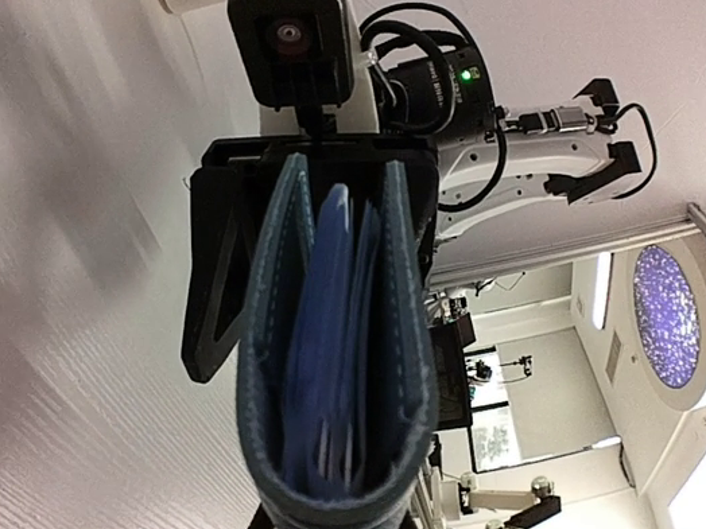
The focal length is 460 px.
Can you tell me whether the surface at (x=629, y=427) or the surface at (x=447, y=81) is closer to the camera? Answer: the surface at (x=447, y=81)
Estimate how far the surface at (x=625, y=496) lies from the surface at (x=121, y=372) in the physical scene. Measure in metres. Answer: 5.44 m
How far back from the lens is the surface at (x=121, y=372) (metres)? Answer: 0.18 m
Calculate the distance from the surface at (x=356, y=58) to the surface at (x=447, y=81). Measure in metres. Answer: 0.08 m
Can you tell how far the surface at (x=542, y=345) is from the camera (metres)? Answer: 5.78 m
